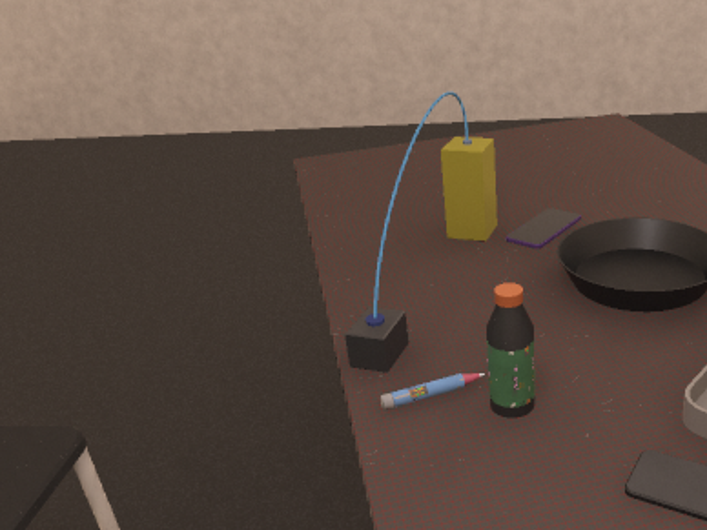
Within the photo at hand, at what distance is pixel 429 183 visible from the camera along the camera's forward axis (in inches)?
59.19

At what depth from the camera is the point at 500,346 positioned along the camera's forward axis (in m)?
0.777

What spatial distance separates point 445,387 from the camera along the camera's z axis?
86.5 centimetres

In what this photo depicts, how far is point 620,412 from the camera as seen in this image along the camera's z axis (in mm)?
794

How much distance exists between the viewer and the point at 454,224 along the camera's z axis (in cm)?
124.1

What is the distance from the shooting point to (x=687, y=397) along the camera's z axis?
74.9 cm

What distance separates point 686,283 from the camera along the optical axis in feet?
3.334

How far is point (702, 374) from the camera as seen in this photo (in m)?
0.781
